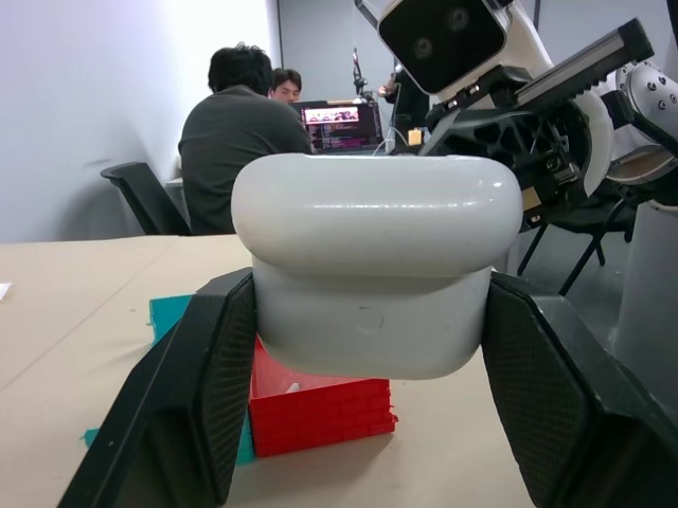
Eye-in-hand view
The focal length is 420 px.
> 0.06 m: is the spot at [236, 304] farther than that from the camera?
Yes.
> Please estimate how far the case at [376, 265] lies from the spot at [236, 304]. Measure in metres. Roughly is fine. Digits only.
0.03
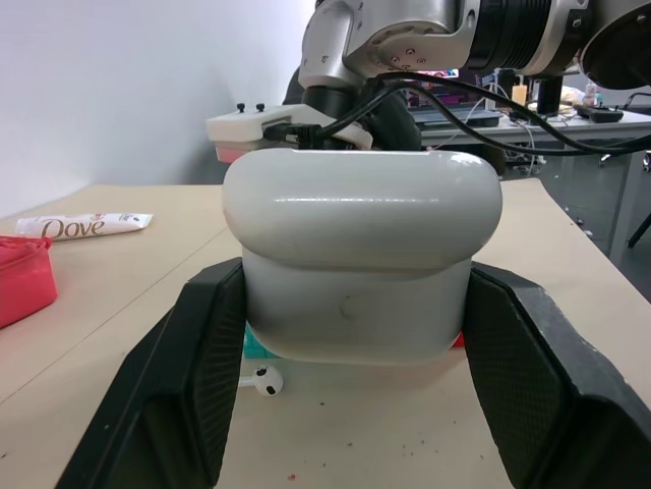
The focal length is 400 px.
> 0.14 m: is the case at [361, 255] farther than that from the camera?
No.
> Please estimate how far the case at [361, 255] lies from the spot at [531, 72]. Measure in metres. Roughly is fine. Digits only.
0.27
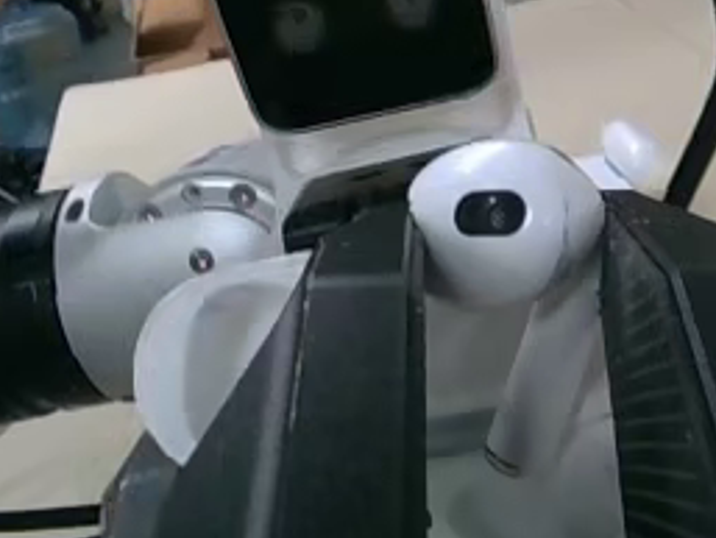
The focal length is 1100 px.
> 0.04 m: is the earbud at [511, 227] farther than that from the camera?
Yes.
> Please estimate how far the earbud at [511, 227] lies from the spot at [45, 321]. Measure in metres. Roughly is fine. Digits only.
0.20
